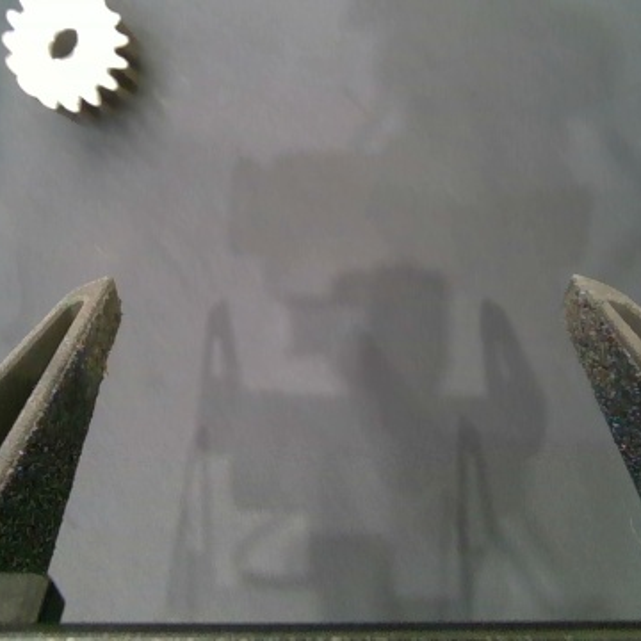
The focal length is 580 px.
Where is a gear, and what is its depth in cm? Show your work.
Position in the image: (63, 41)
Opposite edges: (8, 56), (125, 56)
Size in pixels = 125 - 8 = 117 px
True size ≈ 4.2 cm
Depth = focal length × true size / size in pixels = 580 × 4.2 / 117 = 20.8 cm
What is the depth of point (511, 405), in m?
0.214
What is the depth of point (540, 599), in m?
0.217
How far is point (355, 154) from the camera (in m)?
0.215
